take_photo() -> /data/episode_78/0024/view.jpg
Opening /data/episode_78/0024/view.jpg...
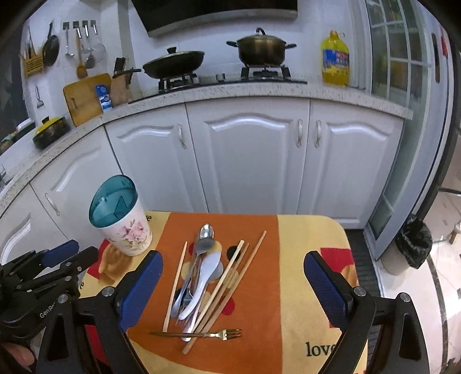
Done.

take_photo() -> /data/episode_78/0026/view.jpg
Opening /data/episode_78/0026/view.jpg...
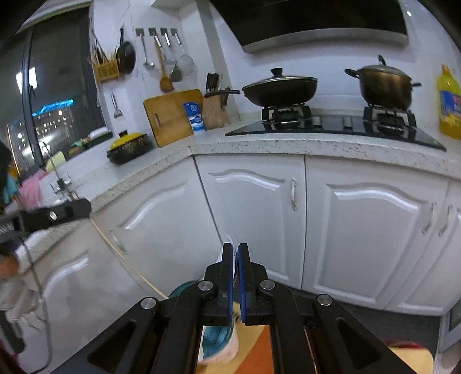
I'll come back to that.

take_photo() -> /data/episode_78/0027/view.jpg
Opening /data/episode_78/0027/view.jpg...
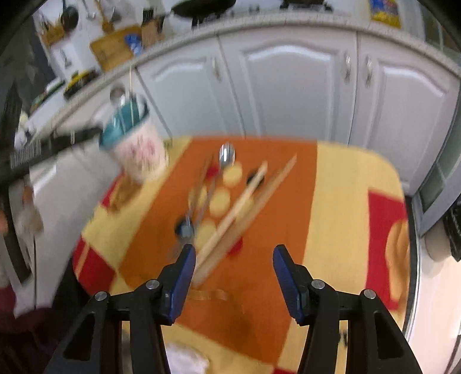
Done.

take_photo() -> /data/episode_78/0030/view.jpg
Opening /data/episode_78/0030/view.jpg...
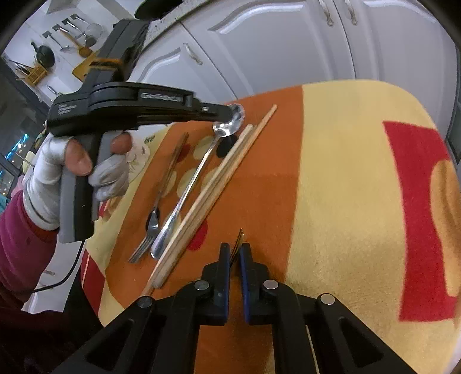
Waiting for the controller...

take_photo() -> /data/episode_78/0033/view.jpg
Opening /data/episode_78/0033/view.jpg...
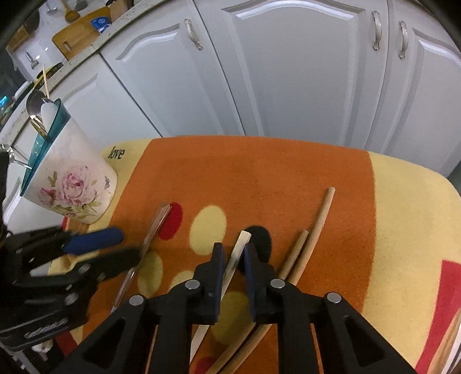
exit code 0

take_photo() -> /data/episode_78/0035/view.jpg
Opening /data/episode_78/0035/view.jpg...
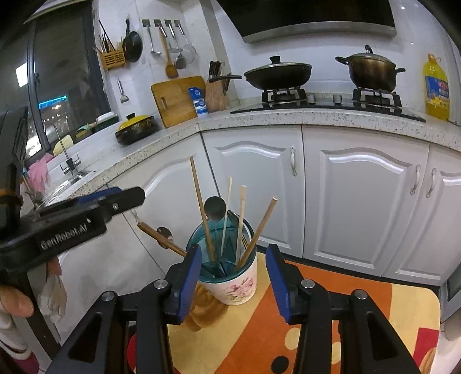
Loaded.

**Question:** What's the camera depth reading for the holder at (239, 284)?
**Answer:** 248 mm, roughly.

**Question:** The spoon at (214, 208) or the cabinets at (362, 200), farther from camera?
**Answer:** The more distant is the cabinets.

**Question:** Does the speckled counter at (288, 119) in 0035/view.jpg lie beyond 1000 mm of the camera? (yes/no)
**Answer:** No

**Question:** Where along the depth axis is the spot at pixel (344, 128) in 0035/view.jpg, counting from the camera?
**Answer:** Approximately 449 mm.

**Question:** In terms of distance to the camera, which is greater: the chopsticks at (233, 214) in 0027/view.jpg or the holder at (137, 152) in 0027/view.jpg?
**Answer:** It's the holder.

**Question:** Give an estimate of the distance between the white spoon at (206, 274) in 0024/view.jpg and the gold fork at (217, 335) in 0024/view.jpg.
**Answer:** Straight line: 107 mm.

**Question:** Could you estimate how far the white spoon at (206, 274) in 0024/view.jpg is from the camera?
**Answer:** Roughly 282 mm from the viewpoint.

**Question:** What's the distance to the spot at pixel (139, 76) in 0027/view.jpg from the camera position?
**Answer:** Estimated at 690 mm.

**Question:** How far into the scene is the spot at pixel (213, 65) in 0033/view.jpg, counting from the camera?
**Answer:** About 450 mm from the camera.

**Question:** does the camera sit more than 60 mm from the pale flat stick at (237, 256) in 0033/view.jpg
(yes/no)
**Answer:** Yes

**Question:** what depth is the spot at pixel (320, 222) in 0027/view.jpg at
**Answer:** I'd say 206 mm.

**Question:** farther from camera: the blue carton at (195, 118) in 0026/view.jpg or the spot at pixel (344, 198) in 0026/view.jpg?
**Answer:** That's the blue carton at (195, 118) in 0026/view.jpg.

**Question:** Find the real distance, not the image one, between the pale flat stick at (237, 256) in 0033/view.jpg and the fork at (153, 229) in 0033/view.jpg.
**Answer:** Somewhere around 82 mm.

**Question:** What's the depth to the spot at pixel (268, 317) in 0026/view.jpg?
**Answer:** The camera is 62 mm from the spot at pixel (268, 317) in 0026/view.jpg.

